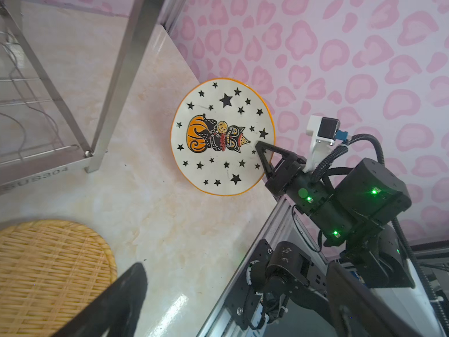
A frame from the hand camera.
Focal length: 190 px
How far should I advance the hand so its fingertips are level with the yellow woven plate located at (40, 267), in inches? 4.3 inches.
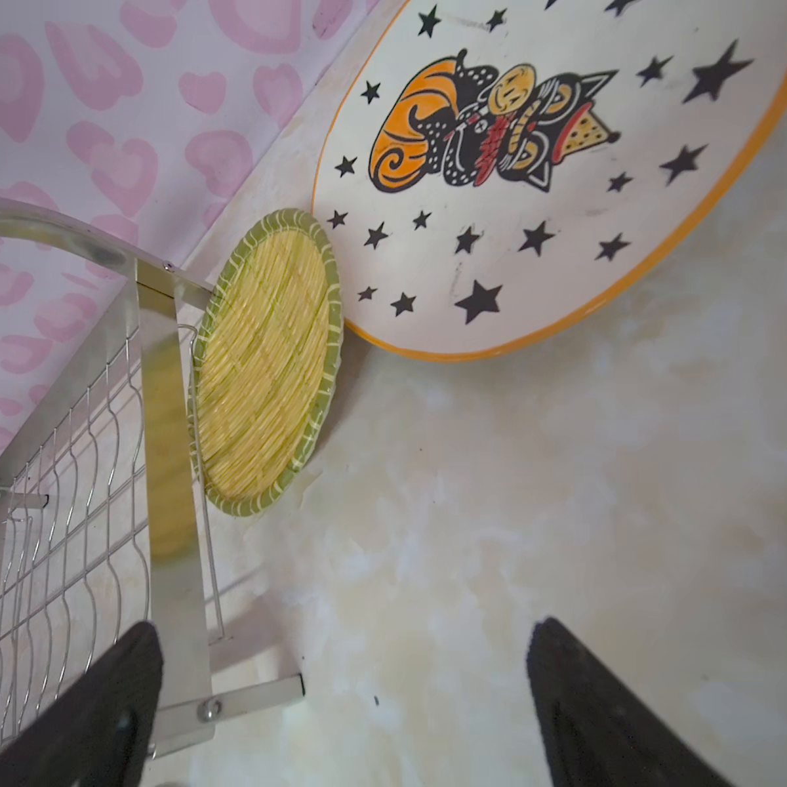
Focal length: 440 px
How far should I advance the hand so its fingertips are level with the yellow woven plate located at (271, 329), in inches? 8.6 inches.
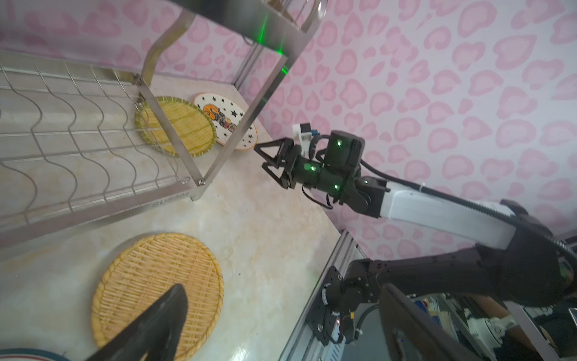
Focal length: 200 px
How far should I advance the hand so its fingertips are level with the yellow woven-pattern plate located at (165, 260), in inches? 7.2 inches.
